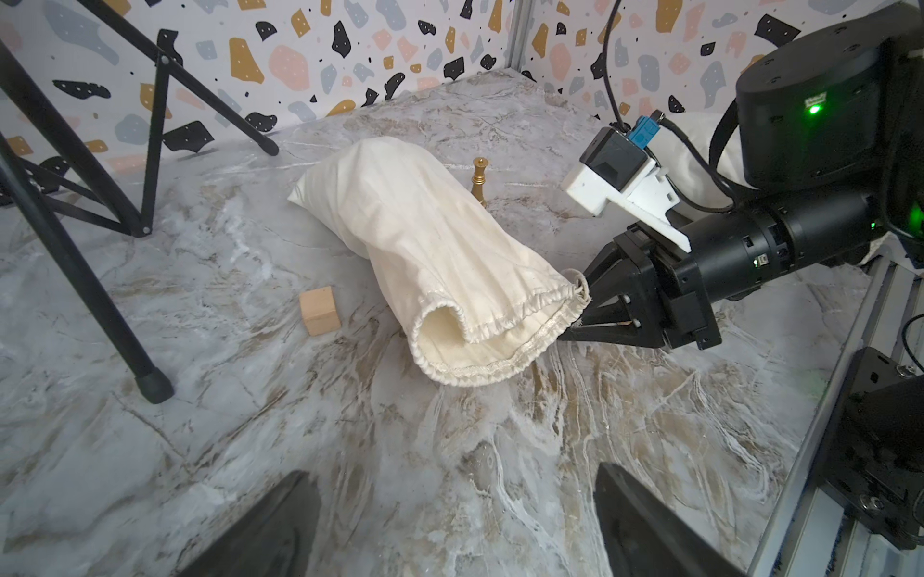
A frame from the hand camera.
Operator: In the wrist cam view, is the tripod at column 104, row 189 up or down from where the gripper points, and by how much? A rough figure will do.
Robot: 40 millimetres up
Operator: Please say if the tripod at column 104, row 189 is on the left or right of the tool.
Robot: left
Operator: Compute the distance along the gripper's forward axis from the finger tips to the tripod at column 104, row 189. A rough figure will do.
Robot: approx. 245 millimetres
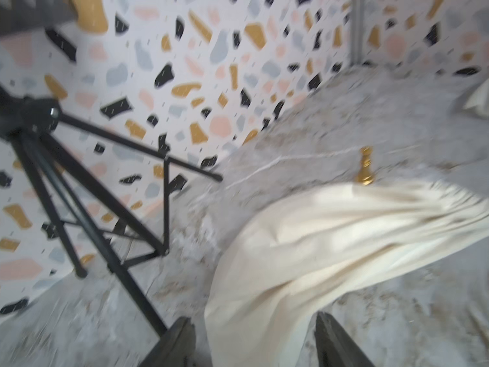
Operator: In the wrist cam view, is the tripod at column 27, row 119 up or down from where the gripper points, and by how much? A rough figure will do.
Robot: 61 millimetres up
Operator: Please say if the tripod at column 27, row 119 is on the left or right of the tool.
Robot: left
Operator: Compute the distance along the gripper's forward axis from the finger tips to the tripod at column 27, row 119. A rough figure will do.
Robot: approx. 153 millimetres
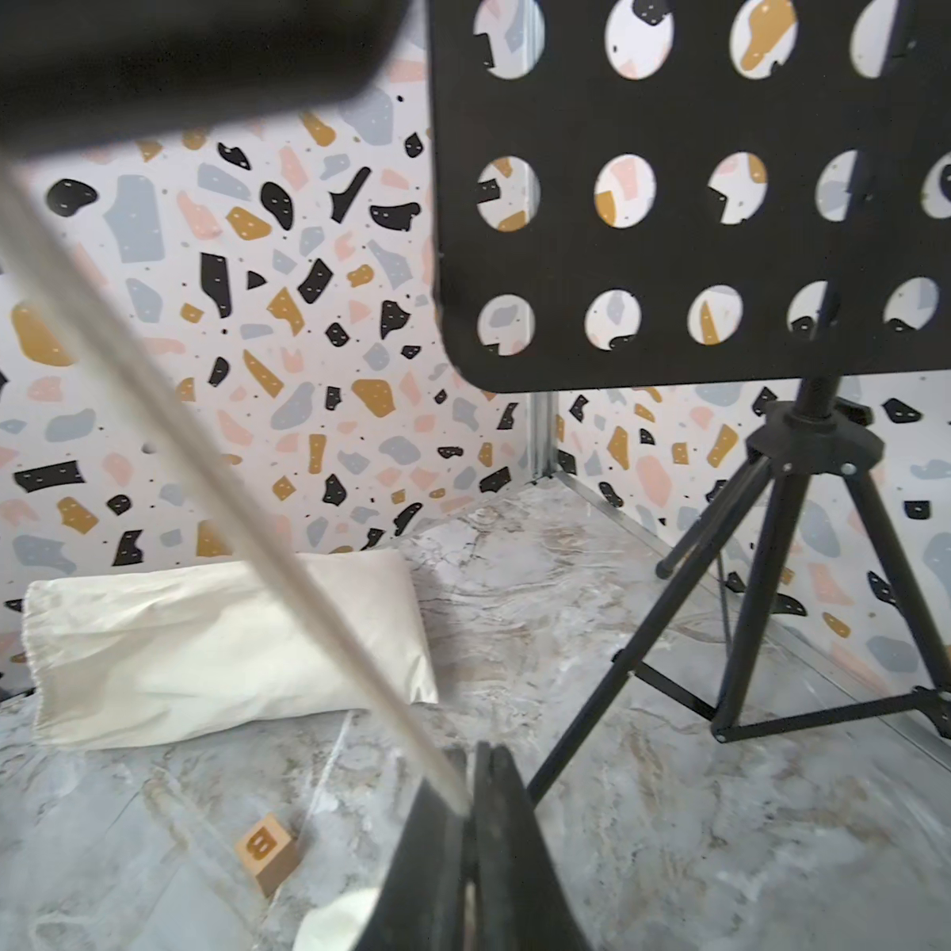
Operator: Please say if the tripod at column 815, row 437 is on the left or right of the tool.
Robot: right
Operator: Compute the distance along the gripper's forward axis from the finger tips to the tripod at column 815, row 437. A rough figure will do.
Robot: approx. 199 millimetres
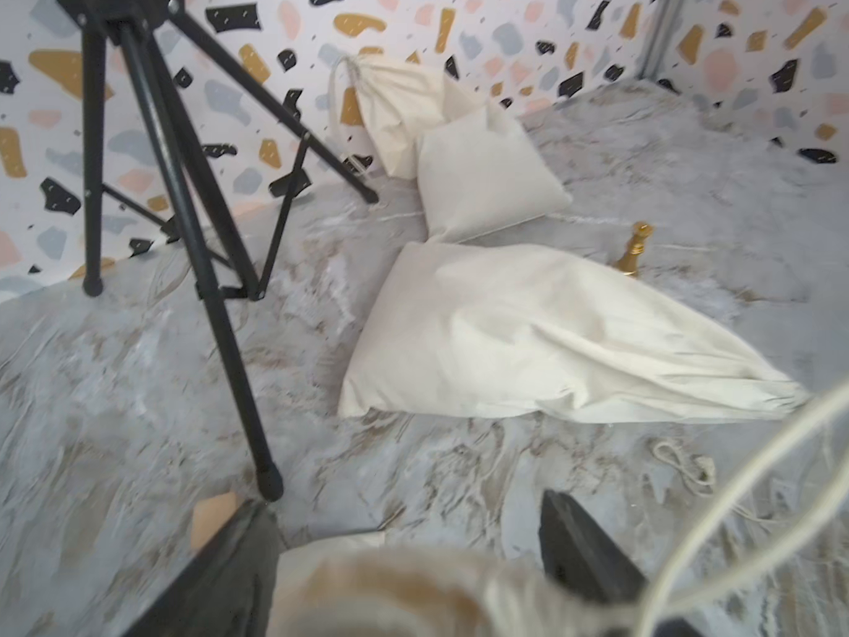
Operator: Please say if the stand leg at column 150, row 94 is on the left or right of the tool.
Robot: left
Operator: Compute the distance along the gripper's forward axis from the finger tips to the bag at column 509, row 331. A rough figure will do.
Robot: approx. 186 millimetres
